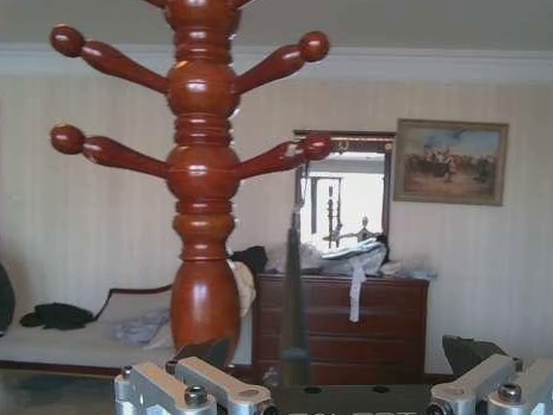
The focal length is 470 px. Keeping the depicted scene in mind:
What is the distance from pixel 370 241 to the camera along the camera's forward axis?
3.447 metres

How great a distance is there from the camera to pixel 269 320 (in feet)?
10.342

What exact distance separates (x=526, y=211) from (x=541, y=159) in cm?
40.7

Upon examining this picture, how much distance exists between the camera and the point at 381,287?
3.044m

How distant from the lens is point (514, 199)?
341.1 centimetres

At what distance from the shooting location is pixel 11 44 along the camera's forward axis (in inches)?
151.56

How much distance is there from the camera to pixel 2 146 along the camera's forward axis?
3.959 metres

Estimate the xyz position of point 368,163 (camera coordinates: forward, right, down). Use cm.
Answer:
(350.5, 69.6, -32.3)

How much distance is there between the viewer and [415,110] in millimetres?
3516

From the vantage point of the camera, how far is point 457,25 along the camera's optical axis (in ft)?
9.845

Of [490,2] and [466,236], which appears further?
[466,236]

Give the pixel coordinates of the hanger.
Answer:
[292, 291]

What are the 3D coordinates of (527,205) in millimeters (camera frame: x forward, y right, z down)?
(3396, 1889, -15)

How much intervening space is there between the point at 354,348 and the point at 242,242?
1.190 meters

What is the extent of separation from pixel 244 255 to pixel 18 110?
2276 millimetres

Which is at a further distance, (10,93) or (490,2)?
(10,93)

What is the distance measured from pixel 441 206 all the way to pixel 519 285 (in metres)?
0.843
